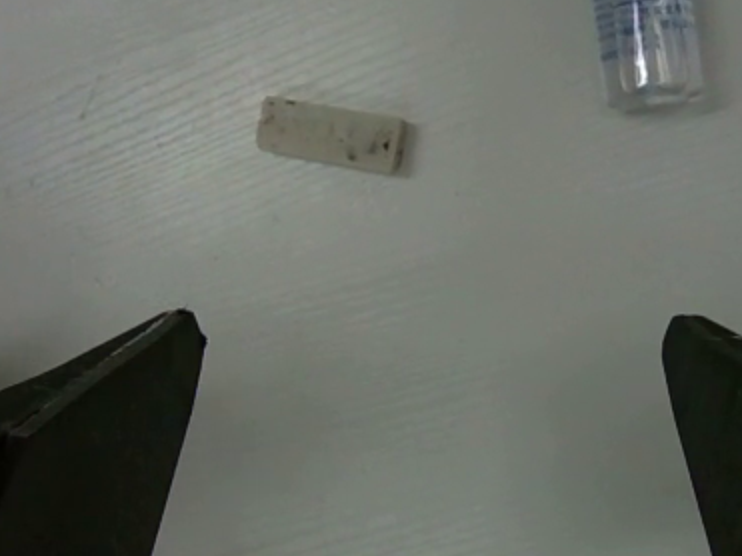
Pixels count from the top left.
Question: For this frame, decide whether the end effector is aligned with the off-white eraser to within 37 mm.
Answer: No

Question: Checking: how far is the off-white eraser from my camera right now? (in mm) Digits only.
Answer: 287

